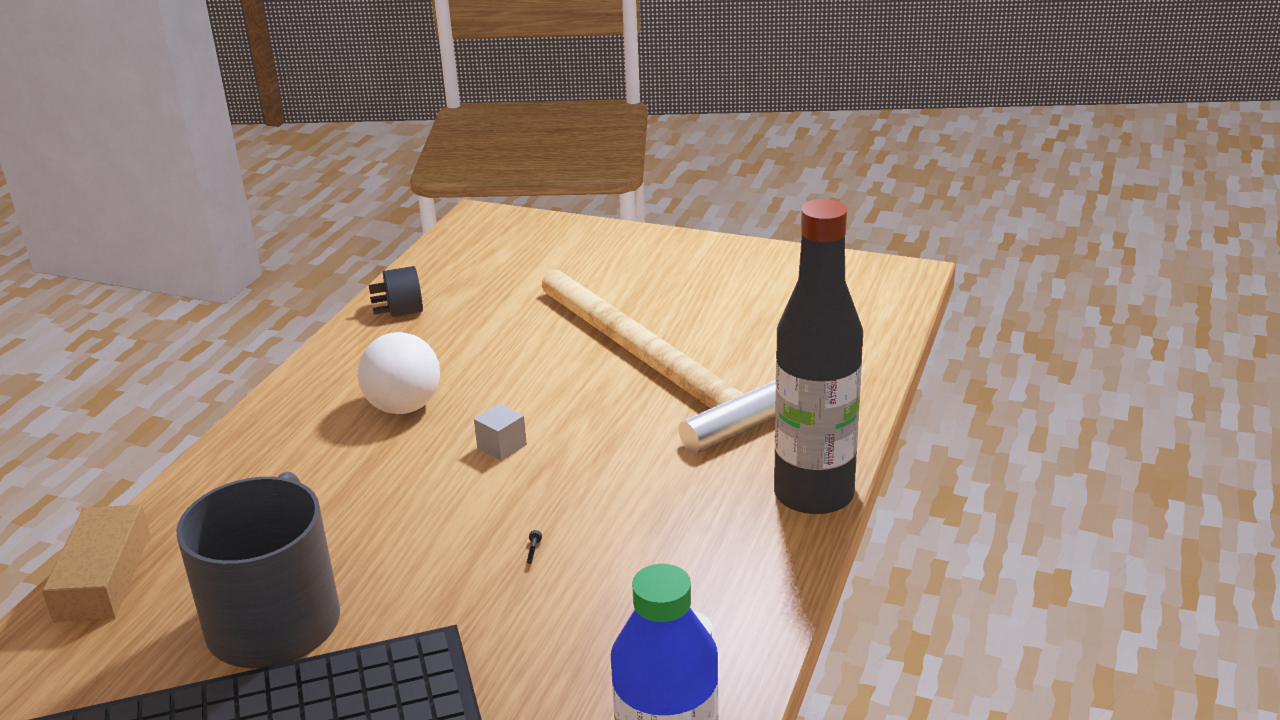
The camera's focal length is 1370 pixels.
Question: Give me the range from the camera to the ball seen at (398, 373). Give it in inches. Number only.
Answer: 43.1

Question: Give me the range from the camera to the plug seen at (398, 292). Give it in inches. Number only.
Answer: 49.2

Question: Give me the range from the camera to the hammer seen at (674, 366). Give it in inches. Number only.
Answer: 45.0

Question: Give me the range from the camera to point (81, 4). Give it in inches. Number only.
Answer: 112.4

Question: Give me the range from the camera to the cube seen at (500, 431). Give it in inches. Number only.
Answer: 41.8

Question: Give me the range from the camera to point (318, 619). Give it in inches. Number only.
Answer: 35.3

